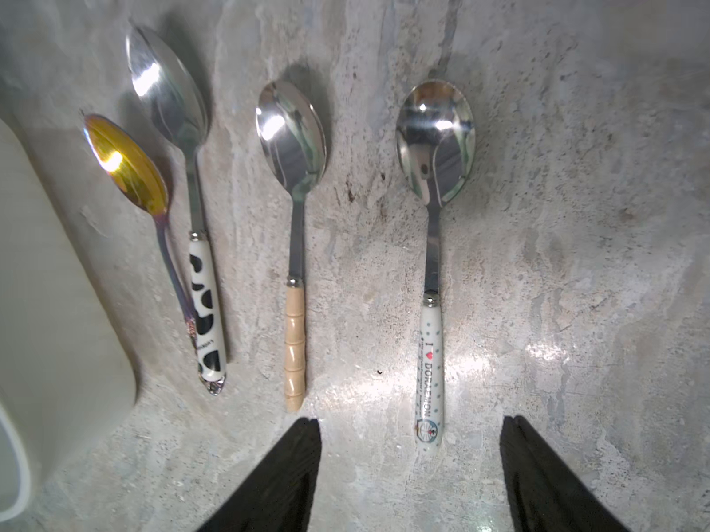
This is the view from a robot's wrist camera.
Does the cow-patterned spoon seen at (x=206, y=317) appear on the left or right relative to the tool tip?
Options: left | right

left

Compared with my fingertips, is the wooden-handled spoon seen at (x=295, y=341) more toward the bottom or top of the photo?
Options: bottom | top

top

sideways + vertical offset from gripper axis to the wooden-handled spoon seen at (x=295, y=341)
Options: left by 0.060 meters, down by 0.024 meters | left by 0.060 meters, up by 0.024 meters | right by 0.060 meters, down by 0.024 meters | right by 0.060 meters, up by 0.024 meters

left by 0.060 meters, down by 0.024 meters

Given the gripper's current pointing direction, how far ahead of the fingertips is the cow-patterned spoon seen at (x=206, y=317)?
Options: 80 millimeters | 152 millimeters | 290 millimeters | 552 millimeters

80 millimeters

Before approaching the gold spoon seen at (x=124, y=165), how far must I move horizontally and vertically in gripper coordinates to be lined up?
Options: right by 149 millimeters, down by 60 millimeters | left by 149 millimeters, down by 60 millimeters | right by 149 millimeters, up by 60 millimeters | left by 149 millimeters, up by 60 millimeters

left by 149 millimeters, up by 60 millimeters

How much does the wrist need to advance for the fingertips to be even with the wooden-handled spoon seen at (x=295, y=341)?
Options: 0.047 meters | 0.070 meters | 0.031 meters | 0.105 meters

0.070 meters

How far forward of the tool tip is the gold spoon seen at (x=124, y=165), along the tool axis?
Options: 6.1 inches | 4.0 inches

4.0 inches

